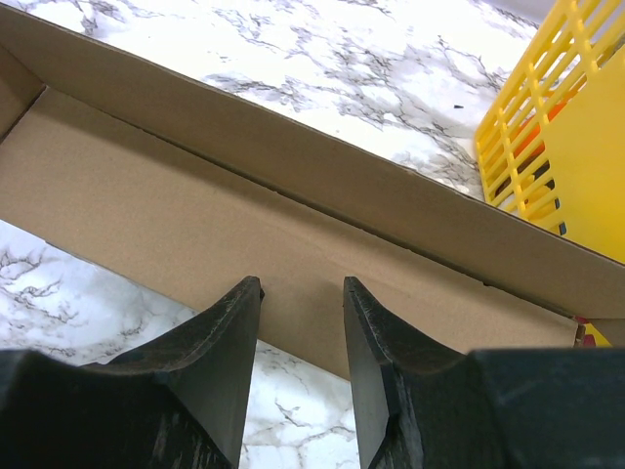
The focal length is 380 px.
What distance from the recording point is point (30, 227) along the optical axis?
150mm

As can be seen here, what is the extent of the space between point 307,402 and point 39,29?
0.29 m

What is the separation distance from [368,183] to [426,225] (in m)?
0.03

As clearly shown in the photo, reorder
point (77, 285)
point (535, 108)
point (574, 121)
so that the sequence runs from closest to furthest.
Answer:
point (574, 121), point (535, 108), point (77, 285)

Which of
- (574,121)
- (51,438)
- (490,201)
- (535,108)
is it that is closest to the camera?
(51,438)

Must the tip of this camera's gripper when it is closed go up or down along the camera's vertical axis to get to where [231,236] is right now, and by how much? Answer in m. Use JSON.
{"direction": "up", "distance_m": 0.020}

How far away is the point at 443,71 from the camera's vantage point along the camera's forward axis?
42.5cm

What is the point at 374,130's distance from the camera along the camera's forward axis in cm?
39.3

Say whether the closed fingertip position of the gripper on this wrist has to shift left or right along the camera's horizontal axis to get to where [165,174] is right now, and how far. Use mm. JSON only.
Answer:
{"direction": "left", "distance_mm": 57}

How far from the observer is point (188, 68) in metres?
0.39

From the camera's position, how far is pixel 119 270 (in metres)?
0.15

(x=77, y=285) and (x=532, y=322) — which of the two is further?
(x=77, y=285)

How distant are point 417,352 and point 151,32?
444 mm

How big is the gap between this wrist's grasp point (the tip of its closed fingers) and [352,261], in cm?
2.6

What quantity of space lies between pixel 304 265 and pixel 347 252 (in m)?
0.02

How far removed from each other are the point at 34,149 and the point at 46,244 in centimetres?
21.1

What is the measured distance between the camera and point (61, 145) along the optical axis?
15.6cm

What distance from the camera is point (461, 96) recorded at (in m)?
0.42

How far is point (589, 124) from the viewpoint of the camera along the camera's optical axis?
0.757ft

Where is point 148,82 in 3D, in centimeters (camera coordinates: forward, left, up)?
(12.3, 5.4, 5.0)

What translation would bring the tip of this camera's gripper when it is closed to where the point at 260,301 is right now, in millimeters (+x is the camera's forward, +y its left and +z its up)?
(3, 16, -6)

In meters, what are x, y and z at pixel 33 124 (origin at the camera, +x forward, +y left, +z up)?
(0.155, 0.115, 0.046)

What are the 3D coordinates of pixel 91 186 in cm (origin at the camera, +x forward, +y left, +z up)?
(15.5, 9.1, 2.1)

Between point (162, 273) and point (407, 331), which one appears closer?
point (407, 331)

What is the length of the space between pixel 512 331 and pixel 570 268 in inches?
1.61

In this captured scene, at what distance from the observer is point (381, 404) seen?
0.07 metres
